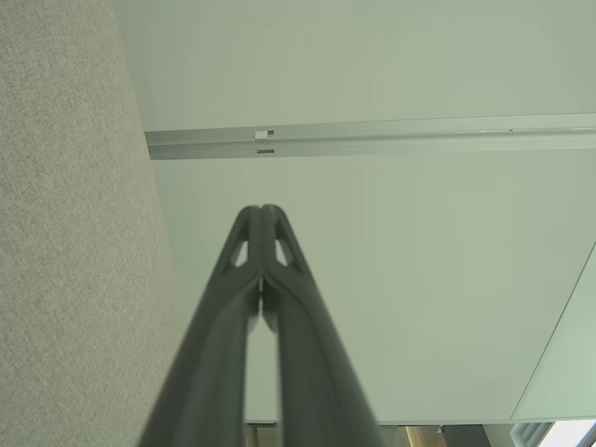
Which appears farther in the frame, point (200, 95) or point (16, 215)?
point (200, 95)

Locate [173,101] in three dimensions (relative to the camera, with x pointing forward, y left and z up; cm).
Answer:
(66.5, 22.7, 22.7)

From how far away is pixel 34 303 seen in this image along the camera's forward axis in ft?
0.66

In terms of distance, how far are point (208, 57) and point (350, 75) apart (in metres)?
0.24

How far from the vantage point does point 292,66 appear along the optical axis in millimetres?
630

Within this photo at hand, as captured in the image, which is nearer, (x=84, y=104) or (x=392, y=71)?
(x=84, y=104)

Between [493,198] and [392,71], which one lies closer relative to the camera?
[392,71]

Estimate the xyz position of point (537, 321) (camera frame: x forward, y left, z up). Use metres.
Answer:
(1.011, -0.581, -0.236)

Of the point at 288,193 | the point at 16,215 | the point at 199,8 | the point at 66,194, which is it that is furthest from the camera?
the point at 288,193

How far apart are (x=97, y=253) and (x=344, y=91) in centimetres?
51.3

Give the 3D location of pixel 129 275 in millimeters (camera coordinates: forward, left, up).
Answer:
(337, 153, -48)

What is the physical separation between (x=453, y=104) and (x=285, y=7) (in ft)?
1.08

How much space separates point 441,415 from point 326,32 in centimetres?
115.8

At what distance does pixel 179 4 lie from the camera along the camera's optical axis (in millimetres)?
569

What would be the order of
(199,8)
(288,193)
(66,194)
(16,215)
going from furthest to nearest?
(288,193) > (199,8) > (66,194) > (16,215)

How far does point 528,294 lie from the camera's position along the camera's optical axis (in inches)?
37.66

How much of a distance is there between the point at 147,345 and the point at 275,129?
1.473ft

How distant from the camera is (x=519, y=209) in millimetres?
804

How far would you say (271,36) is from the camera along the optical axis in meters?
0.60

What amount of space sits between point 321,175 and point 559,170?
43.7 cm

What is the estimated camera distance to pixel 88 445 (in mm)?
261

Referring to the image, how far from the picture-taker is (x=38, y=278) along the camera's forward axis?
0.20m

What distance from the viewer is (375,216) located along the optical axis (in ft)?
2.67
